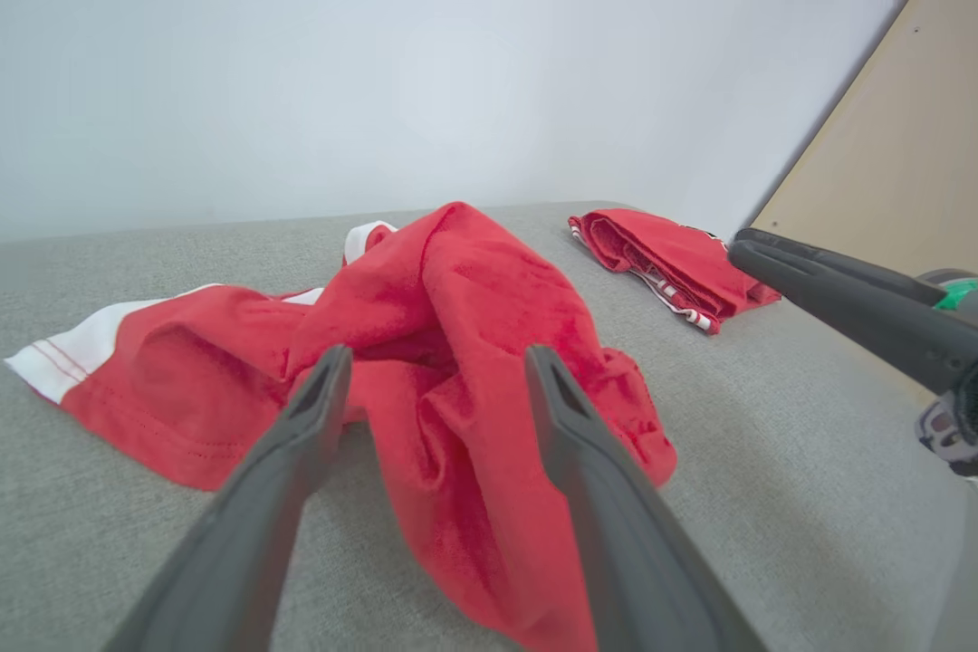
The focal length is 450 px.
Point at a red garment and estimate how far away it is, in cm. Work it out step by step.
Location: (673, 254)
Edge pixels: (599, 211), (748, 309)
Span in pixels = sqrt((748 - 599)^2 + (309 - 211)^2) = 178 px
True span: about 14.2 cm
Distance = focal length * true span / span in pixels = 450 * 14.2 / 178 = 35.9 cm
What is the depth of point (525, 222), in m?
0.459
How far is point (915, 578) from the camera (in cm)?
22.8
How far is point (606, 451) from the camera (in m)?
0.072
